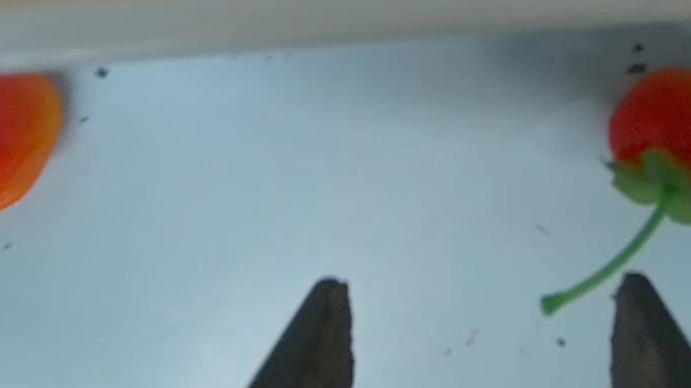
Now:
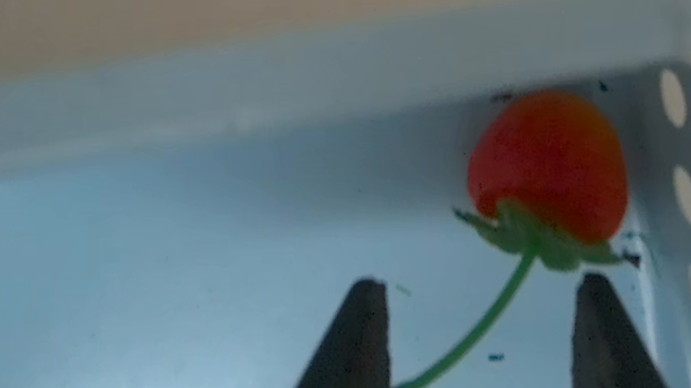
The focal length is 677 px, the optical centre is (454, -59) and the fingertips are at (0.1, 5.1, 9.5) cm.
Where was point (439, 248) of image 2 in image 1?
[582, 189]
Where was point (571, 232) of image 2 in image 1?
out of view
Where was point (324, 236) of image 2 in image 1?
[485, 167]
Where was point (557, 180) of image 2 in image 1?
[690, 140]
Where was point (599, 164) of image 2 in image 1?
out of view
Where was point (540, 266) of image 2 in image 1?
[668, 219]
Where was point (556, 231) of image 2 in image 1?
out of view
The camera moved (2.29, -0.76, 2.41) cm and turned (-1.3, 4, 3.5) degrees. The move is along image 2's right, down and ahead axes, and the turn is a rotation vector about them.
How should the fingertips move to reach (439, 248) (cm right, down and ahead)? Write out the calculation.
Same point in image 1: (582, 189)
Lens distortion: small
With the camera's turn undone = (582, 189) rotated by (1.3, -4, -3.5) degrees = (547, 162)
Shift in x = 547 - 439 = 108 px
Pixels from centre = 547 - 454 = 93 px
Depth = (focal length * move right - pixels from centre * move ahead) / shift = (677 * 2.29 - 93 * 2.41) / 108 = (1550.33 - 224.13) / 108 = 1326.2 / 108 = 12.3 cm
Right of the camera ~ -0.3 cm
Down from the camera ~ 5.2 cm
From the fingertips = (right, down, depth) - fingertips = (-0.3, 5.2, 12.3) - (0.1, 5.1, 9.5) = (-0.4, 0.1, 2.8) cm
Between the fingers? no
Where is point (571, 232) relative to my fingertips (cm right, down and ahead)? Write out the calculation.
Same point in image 1: out of view, so can't triangulate
Estimated depth ~ 12.5 cm
Right of the camera ~ 2.2 cm
Down from the camera ~ 5.0 cm
From the fingertips = (right, down, depth) - fingertips = (2.2, 5.0, 12.5) - (0.1, 5.1, 9.5) = (2.1, -0.1, 3.0) cm
Between the fingers? no
